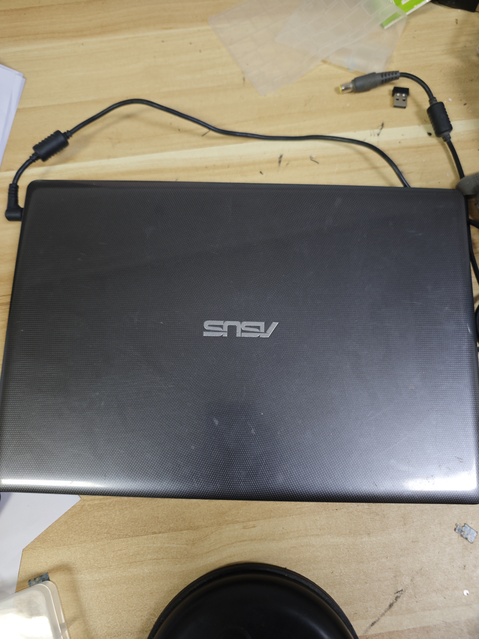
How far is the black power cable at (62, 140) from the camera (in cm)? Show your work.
Opposite edges: (7, 196), (396, 163)
Physical size ≈ 33.4 cm
Apparent size = √((396 - 7)² + (196 - 163)²) = 390 px
Focal length ≈ 420 px
Distance = focal length × physical size / apparent size = 420 × 33.4 / 390 = 36.0 cm
